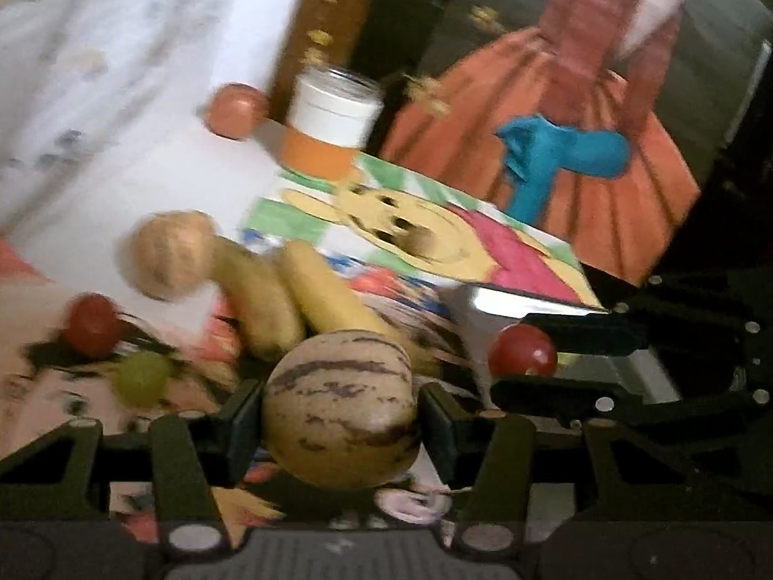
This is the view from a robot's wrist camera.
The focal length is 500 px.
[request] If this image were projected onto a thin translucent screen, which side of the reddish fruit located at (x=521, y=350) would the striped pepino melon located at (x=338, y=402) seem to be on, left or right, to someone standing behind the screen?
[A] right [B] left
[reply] A
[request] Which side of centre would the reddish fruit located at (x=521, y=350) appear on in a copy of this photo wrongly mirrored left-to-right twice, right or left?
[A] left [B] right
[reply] B
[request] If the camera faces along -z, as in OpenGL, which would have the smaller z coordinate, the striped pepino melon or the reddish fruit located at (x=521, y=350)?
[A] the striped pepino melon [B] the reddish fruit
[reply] B
